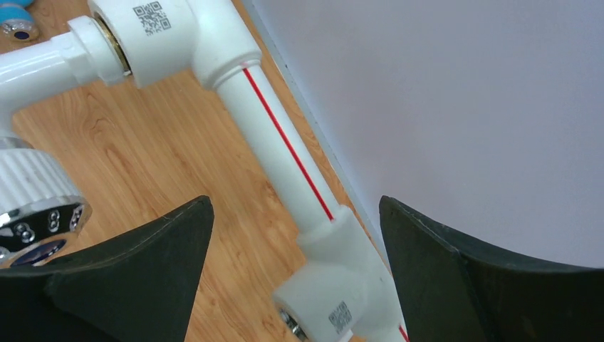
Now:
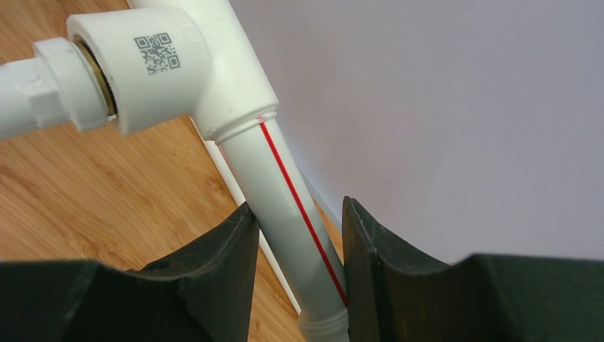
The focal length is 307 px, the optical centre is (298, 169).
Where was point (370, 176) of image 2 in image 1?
[423, 209]
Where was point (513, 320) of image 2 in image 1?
on the gripper
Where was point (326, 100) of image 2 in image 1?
[386, 127]
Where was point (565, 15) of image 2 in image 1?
out of view
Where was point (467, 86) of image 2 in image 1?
[535, 126]
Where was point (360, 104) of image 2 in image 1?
[419, 133]
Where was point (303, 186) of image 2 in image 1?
moved
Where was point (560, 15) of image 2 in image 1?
out of view
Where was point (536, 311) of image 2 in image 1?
on the gripper
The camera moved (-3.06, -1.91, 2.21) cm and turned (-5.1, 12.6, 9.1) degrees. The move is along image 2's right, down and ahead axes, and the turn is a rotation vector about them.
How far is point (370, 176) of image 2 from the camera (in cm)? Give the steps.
Match in image 1: (423, 209)
Lens distortion: small
With the camera's turn undone = (423, 209) rotated by (5.1, -12.6, -9.1) degrees = (352, 166)
Shift in x = 352 - 370 = -18 px
Pixels from centre = 352 - 298 = 54 px
Depth = (focal length · move right - pixels from centre · move ahead) / shift = (307 · (-3.06) - 54 · 2.21) / (-18) = (-939.42 - 119.34) / (-18) = -1058.76 / (-18) = 58.8 cm
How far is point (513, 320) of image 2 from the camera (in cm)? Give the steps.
Match in image 1: it moves with the camera, so can't triangulate
Depth by eye ≈ 3.2 cm
